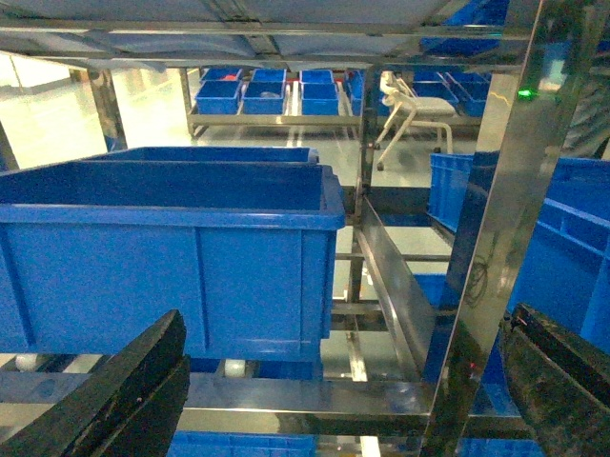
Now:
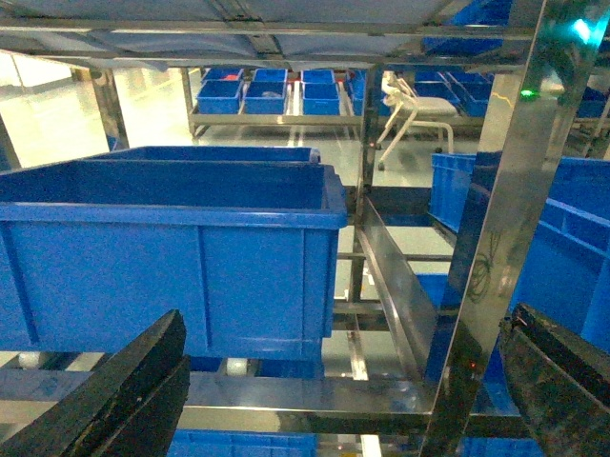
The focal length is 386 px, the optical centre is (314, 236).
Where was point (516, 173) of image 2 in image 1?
[513, 173]
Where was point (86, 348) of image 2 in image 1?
[84, 350]
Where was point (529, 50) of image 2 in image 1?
[526, 50]
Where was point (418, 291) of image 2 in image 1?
[417, 292]
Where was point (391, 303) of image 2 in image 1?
[389, 303]
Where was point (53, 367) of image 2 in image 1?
[51, 369]
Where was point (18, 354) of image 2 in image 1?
[15, 356]
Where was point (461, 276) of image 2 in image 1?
[460, 276]
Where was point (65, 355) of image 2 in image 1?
[62, 357]
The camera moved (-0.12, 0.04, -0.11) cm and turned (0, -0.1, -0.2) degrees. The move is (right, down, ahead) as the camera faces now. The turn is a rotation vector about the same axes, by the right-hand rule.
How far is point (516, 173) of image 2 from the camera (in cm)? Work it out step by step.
Match in image 1: (513, 173)
Lens distortion: small
Corrected for the turn = (513, 173) rotated by (0, 0.1, 0.2) degrees = (514, 174)
Parallax in x = 514 - 516 = -2 px, too small to triangulate
Depth ≈ 24.7 cm
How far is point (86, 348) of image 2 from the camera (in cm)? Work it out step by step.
Match in image 1: (84, 350)
Lens distortion: small
Corrected for the turn = (84, 350) rotated by (0, 0.1, 0.2) degrees = (85, 349)
Parallax in x = 85 - 86 = -1 px, too small to triangulate
Depth ≈ 42.1 cm
